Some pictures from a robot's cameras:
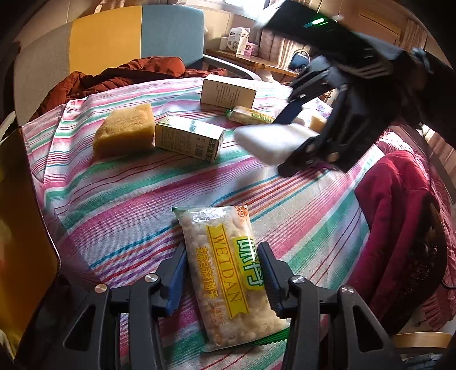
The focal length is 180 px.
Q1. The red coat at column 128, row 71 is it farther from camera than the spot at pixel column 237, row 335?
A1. Yes

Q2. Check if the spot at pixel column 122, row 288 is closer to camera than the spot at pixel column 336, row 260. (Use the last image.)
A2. Yes

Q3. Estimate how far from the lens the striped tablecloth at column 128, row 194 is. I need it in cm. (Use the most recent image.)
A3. 14.1 centimeters

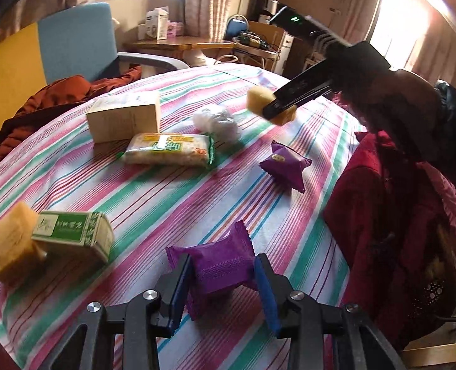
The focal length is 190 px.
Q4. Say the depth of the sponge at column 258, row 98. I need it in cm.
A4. 24.6 centimeters

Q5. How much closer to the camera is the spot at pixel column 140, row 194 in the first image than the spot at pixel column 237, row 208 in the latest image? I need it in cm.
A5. 4.9 centimeters

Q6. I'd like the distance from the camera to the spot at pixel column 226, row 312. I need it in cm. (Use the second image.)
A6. 12.4 centimeters

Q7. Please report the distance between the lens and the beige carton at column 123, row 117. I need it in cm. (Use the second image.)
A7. 21.2 centimeters

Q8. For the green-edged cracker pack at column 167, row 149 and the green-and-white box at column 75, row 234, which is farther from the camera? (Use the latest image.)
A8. The green-edged cracker pack

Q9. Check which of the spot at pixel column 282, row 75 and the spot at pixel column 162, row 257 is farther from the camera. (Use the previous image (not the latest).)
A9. The spot at pixel column 282, row 75

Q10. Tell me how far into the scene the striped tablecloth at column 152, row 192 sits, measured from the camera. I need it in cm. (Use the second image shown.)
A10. 19.1 centimeters

